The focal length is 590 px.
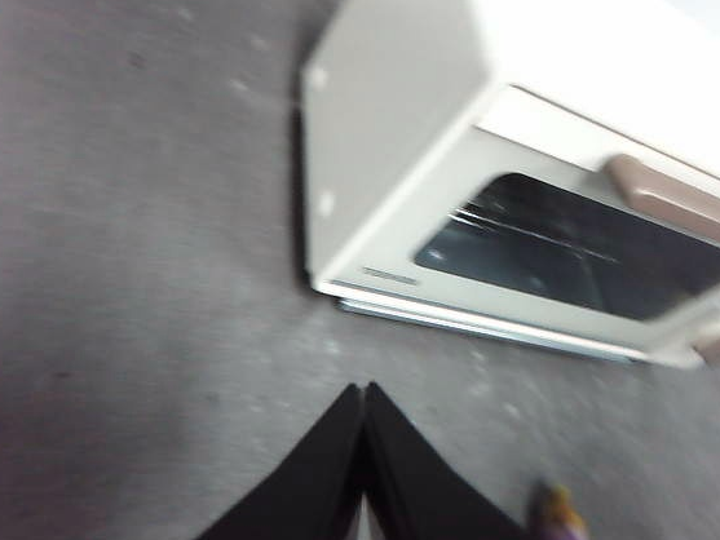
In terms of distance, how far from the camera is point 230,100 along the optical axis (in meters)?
0.456

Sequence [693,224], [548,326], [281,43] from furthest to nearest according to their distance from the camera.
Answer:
[281,43] → [548,326] → [693,224]

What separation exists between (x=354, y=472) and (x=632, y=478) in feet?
1.378

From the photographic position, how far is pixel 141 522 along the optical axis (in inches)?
10.60

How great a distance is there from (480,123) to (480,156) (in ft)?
0.073

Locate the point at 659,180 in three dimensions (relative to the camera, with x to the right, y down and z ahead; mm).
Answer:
(142, -43, 277)

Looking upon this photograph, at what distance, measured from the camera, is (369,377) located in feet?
1.236

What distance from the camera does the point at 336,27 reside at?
416mm

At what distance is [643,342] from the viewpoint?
0.468 metres

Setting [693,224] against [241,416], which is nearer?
[693,224]

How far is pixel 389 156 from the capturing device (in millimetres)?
297

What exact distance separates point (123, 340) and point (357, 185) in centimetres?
14.9

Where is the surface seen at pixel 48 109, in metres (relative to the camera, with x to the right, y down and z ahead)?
(-0.194, -0.100, 0.367)

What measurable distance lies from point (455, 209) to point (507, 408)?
0.607ft

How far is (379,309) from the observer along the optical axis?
1.257 feet

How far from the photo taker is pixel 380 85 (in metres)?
0.325

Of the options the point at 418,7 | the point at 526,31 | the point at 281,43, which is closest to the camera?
the point at 526,31

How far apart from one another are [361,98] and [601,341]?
271 mm

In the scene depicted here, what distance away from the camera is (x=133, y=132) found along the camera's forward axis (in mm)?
390

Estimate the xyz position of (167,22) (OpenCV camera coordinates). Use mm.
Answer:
(-154, -198, 468)

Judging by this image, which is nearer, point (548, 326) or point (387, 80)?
point (387, 80)

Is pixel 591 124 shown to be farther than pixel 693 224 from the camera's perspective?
No

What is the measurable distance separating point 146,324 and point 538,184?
0.219 m
